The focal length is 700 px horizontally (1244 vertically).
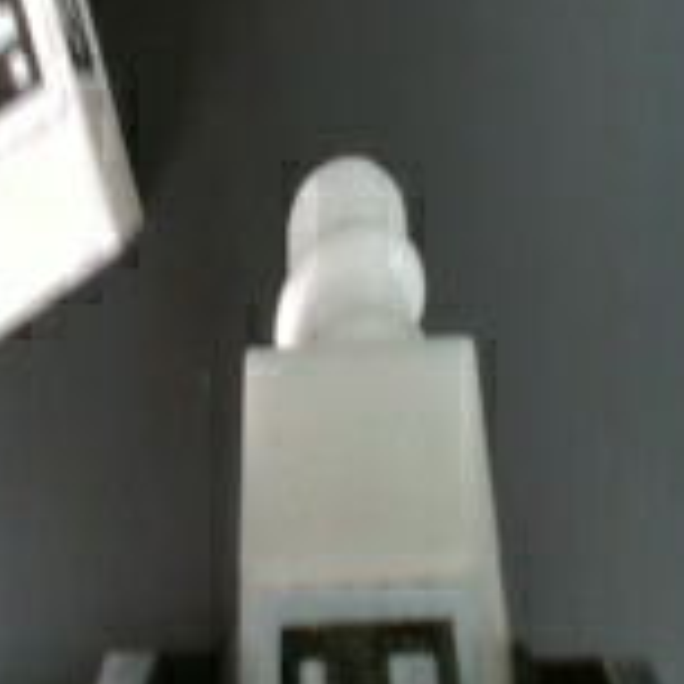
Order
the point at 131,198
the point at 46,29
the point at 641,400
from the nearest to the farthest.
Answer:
the point at 46,29, the point at 131,198, the point at 641,400

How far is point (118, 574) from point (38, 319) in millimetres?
40

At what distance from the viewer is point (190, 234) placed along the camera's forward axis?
16.7cm

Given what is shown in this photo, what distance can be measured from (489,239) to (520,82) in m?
0.022

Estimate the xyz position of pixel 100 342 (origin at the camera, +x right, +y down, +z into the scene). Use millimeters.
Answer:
(-58, 0, 167)

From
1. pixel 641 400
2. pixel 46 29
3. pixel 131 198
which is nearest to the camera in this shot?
pixel 46 29

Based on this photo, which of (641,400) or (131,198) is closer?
(131,198)

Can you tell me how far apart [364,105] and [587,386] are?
0.070 metres

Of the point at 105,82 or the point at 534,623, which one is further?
the point at 534,623

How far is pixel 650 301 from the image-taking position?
0.597 feet

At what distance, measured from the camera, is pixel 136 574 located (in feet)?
0.569

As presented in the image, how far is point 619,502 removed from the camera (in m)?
0.186

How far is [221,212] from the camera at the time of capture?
0.168m

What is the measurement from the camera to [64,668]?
17.3 centimetres

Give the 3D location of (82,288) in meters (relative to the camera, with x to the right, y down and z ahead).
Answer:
(-0.061, -0.007, 0.166)

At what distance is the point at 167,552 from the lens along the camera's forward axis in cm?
17.4

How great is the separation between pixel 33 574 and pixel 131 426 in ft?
0.103

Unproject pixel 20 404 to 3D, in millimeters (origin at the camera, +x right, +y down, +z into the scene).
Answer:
(-76, 8, 166)

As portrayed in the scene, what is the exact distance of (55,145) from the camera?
133mm

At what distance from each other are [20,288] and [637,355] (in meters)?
0.146

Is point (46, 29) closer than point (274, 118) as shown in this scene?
Yes

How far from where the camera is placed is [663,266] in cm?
18.2
